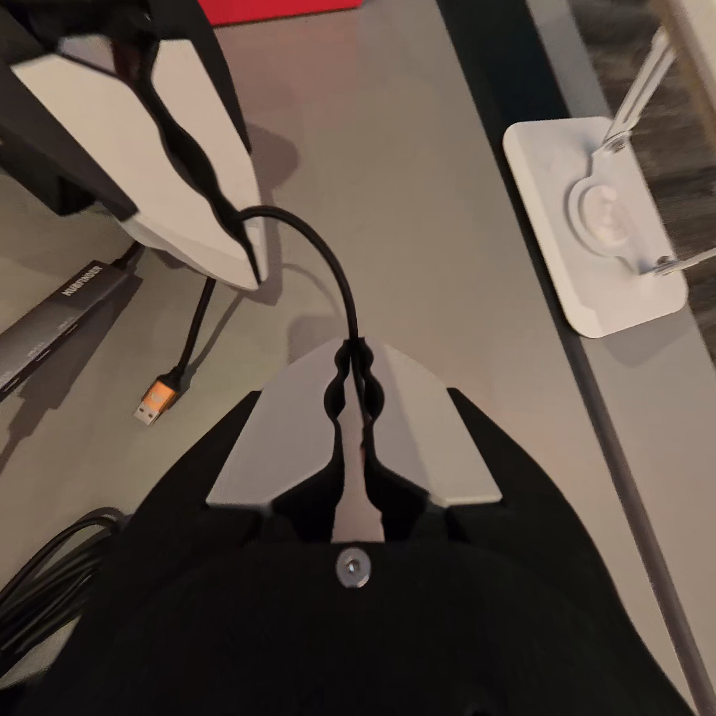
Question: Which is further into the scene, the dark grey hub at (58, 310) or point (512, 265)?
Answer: point (512, 265)

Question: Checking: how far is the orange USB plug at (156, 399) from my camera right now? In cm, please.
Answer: 18.5

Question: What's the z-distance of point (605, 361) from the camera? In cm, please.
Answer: 28.4

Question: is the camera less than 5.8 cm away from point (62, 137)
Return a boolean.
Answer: False

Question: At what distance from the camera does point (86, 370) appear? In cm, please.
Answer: 18.7

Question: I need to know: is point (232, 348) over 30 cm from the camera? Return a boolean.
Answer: False

